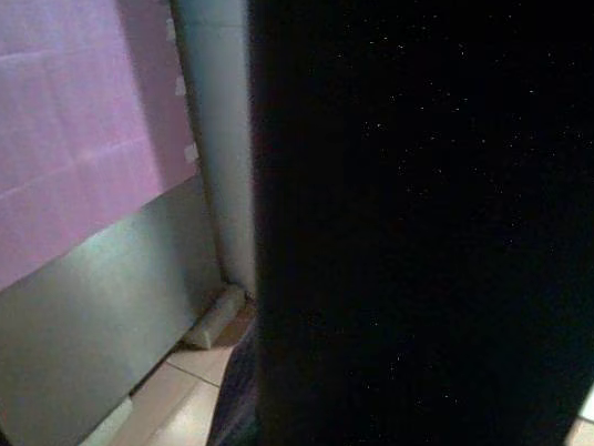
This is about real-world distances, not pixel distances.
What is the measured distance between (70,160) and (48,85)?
10.6 centimetres

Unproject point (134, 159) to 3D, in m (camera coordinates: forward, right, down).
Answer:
(0.783, -0.279, -0.109)

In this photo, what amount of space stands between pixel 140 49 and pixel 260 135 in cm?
78.7

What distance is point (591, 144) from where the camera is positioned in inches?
1.91

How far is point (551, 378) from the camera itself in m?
0.06

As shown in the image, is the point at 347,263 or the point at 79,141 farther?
the point at 79,141

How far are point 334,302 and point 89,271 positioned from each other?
30.58 inches

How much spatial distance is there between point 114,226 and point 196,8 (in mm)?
420

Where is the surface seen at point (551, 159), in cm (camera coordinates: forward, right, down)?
(5.0, 2.9, -0.7)

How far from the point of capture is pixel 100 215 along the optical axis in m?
0.74

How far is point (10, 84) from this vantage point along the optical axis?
0.58m

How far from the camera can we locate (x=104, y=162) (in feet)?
2.38

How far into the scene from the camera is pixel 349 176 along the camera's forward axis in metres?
0.06

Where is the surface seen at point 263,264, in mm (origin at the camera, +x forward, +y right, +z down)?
(64, -5, 6)

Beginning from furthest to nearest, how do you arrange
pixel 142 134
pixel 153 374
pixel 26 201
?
pixel 153 374 > pixel 142 134 > pixel 26 201

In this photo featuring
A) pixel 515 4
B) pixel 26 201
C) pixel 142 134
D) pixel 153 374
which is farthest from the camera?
pixel 153 374

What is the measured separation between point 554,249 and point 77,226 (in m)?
0.75

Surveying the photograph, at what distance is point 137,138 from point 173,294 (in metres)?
0.34

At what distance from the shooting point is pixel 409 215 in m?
0.06

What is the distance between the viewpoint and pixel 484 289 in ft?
0.18

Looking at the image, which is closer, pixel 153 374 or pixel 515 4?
pixel 515 4

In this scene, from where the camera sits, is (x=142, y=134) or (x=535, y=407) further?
(x=142, y=134)

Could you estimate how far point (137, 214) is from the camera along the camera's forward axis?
819 mm
